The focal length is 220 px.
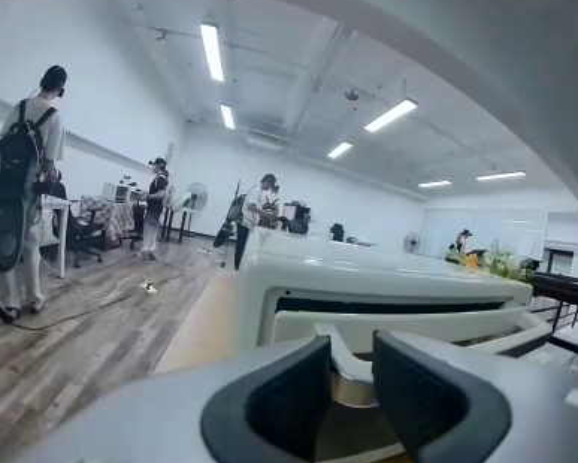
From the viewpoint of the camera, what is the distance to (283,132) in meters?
5.50

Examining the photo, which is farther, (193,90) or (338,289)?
(193,90)

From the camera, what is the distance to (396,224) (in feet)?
17.14

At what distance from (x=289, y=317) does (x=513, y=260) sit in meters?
0.55

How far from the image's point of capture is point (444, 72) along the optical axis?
0.98 m

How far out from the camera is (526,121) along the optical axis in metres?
0.98

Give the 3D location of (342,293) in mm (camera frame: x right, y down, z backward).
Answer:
(40, 49, -169)

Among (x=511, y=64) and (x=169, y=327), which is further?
(x=169, y=327)

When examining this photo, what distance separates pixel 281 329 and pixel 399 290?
4.13 inches

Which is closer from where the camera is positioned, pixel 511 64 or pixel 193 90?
pixel 511 64

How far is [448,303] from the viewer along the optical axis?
0.644ft

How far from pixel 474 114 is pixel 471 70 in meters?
2.76

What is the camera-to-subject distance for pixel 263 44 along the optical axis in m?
2.78

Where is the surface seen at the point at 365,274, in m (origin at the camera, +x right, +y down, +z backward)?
(0.059, 0.034, -0.168)

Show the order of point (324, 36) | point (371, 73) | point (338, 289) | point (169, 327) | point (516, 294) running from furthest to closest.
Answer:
point (371, 73) > point (324, 36) > point (169, 327) > point (516, 294) > point (338, 289)

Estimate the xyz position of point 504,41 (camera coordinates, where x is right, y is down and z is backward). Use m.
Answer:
(1.465, -1.460, -0.846)

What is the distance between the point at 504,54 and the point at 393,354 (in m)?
2.10

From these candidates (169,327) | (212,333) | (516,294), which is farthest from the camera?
(169,327)

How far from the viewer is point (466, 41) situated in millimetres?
827

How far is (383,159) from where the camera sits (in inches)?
198.95

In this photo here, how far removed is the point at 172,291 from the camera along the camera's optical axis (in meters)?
2.51

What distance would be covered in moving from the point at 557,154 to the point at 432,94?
2200 millimetres

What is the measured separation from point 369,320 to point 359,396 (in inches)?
2.05
